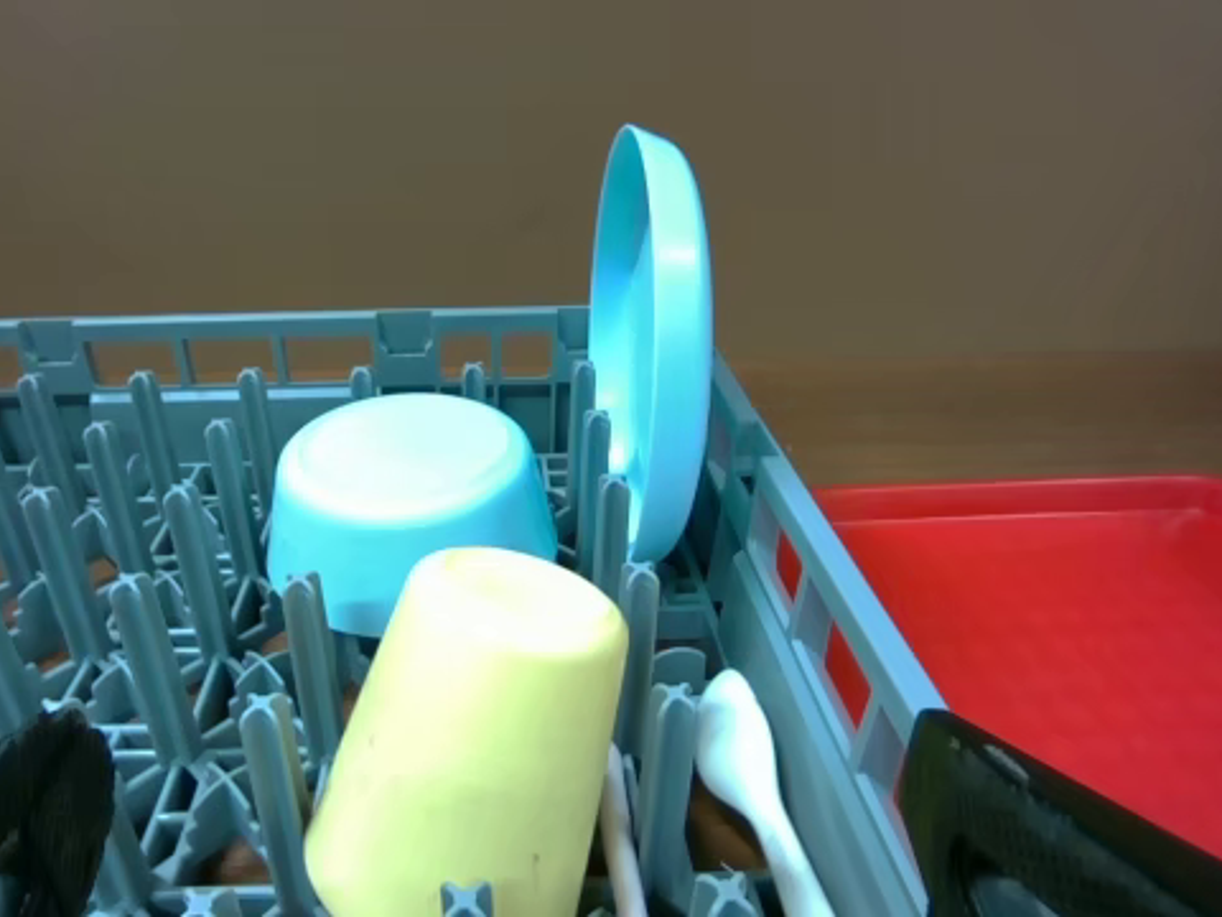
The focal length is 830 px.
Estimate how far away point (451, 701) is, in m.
0.191
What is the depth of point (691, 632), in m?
0.350
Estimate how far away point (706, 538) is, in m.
0.362
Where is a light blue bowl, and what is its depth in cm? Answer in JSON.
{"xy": [408, 475], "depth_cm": 29.9}
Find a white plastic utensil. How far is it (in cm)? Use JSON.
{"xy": [737, 760], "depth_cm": 26.0}
